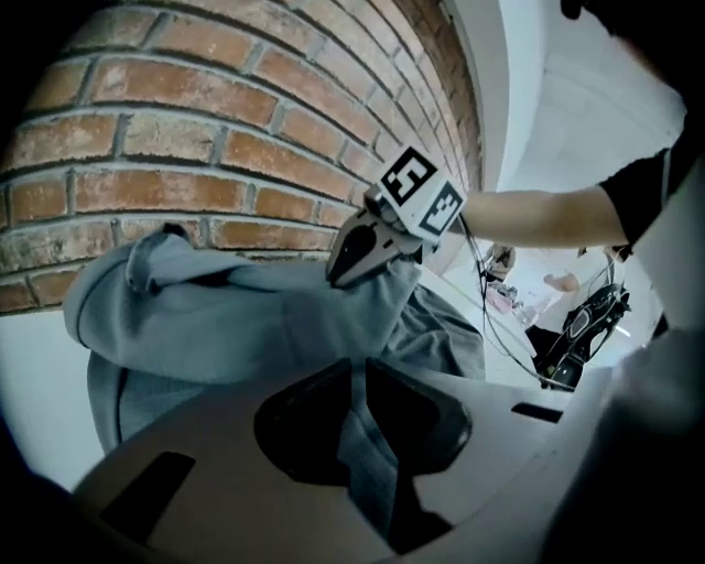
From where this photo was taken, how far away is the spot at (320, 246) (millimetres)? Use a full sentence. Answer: In camera coordinates, the spot at (320, 246) has a depth of 357 mm.
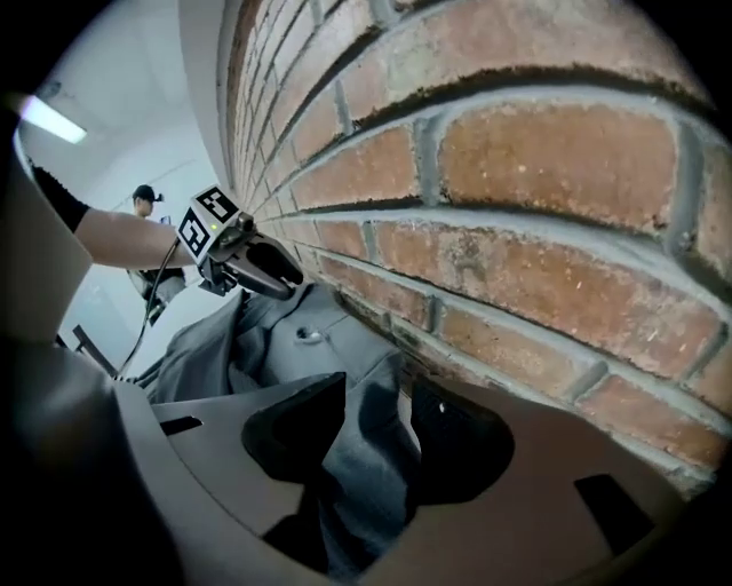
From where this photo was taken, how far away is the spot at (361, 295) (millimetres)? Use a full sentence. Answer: In camera coordinates, the spot at (361, 295) has a depth of 232 mm.
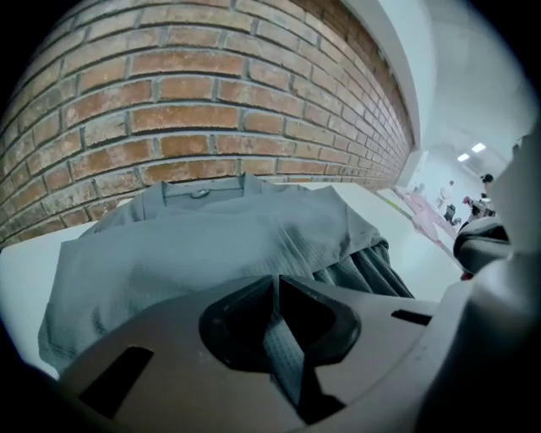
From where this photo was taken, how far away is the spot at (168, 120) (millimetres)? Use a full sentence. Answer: In camera coordinates, the spot at (168, 120) has a depth of 176 mm.
